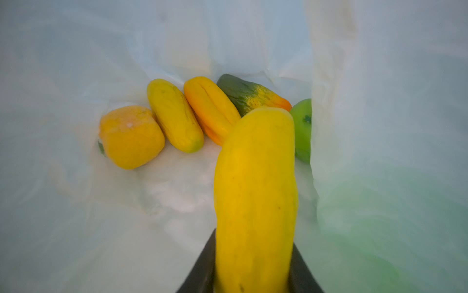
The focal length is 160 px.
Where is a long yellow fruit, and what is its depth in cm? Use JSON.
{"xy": [254, 177], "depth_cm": 7.3}
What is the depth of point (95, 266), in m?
0.163
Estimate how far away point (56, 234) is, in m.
0.174
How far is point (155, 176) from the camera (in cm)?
20.8
